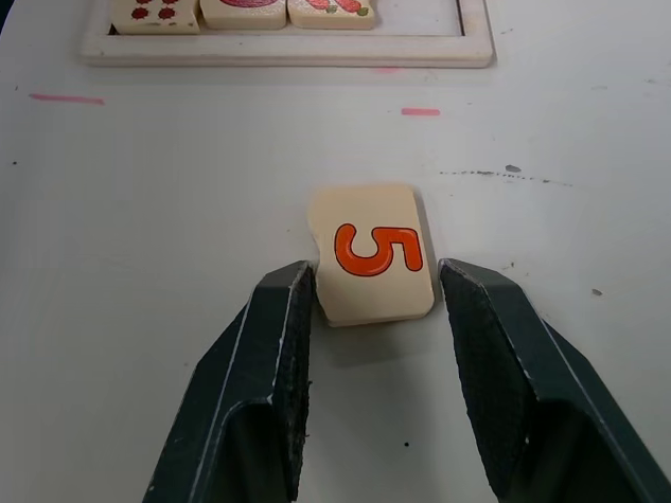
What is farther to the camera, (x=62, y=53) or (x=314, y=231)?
(x=62, y=53)

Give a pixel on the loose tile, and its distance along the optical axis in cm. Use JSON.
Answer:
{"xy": [373, 254], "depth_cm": 10.3}

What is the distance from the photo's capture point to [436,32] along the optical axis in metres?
0.133

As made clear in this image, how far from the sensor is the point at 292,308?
7.6 cm

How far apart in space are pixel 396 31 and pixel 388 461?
0.125 metres

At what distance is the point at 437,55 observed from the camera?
0.128 meters

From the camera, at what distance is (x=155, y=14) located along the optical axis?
0.130m

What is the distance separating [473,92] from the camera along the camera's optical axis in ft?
0.409

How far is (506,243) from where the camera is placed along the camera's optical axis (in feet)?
0.351

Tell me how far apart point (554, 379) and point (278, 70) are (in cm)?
11.3

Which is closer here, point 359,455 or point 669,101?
point 359,455

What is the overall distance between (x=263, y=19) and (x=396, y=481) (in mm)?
134

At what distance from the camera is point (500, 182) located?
4.47 inches

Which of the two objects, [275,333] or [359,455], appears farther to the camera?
[359,455]

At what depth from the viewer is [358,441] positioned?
0.294 ft

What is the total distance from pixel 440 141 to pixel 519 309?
63mm

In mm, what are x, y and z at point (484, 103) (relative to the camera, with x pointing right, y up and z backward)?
(45, 45, -123)

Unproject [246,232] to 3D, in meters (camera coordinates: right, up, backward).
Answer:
(-0.023, 0.005, -0.108)
